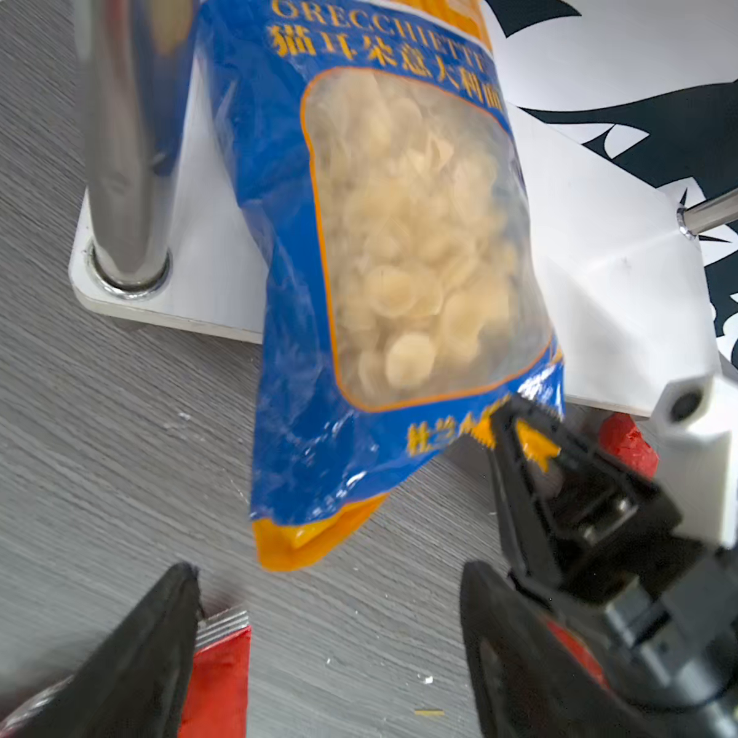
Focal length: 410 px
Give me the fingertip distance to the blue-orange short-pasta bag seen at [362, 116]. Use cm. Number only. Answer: 15.5
